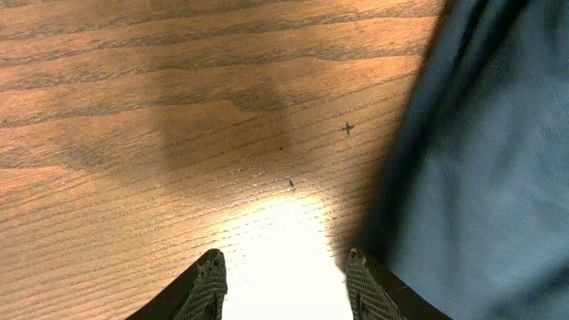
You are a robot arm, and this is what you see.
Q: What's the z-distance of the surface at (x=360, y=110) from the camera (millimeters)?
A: 137 mm or so.
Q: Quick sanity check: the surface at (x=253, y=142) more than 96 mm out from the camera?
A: yes
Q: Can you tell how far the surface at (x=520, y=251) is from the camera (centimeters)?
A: About 14.6 cm from the camera.
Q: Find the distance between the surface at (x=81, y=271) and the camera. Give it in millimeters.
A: Its depth is about 132 mm.
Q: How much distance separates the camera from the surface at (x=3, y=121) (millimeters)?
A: 120 mm.
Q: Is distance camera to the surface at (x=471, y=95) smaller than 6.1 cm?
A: no
